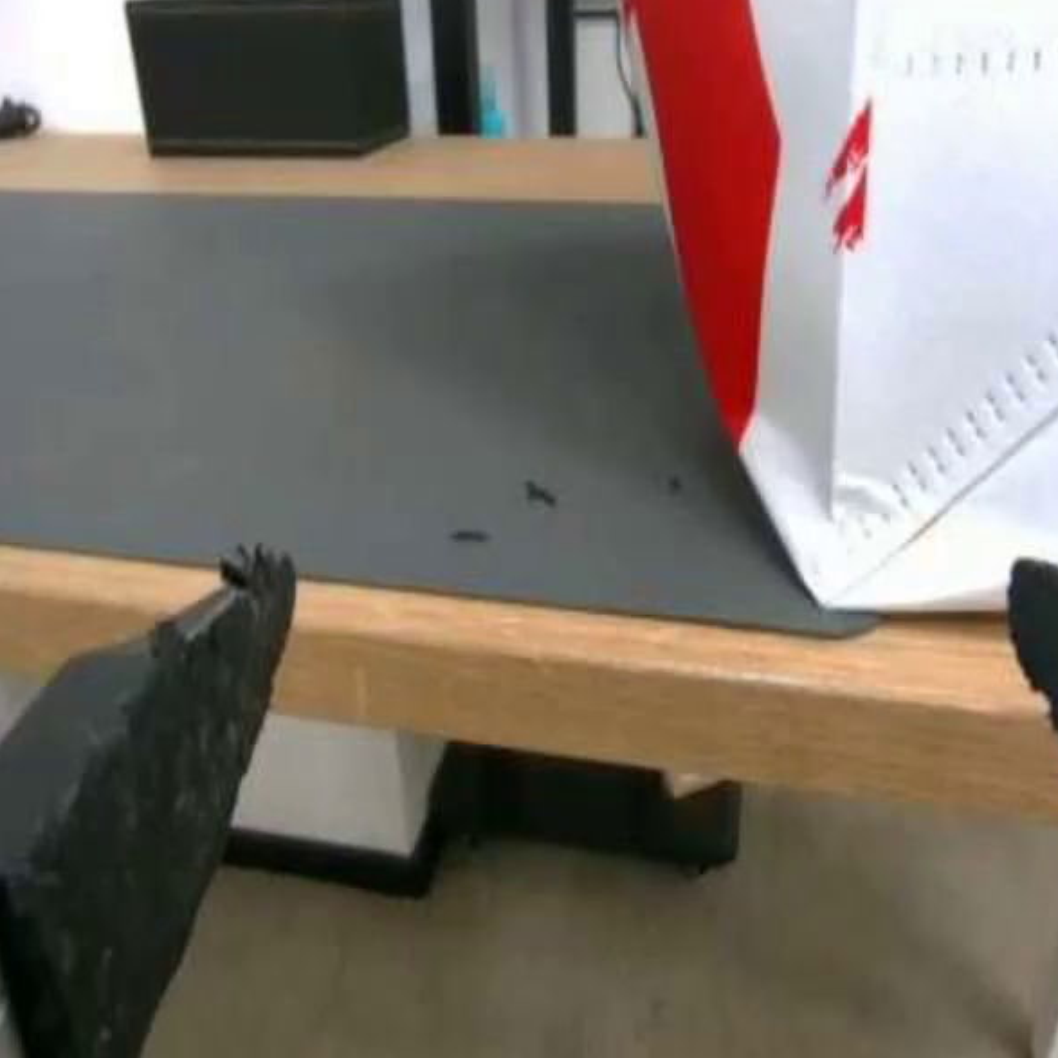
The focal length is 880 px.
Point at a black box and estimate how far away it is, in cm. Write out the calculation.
Position in the image: (242, 74)
Endpoints: (137, 77), (404, 72)
Size in the image = √((404 − 137)² + (77 − 72)²) = 267 px
Actual size ≈ 22.6 cm
Depth = focal length × actual size ÷ size in the image = 880 × 22.6 ÷ 267 = 74.5 cm
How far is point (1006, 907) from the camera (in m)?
1.152
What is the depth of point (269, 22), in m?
0.713
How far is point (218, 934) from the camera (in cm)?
115.9
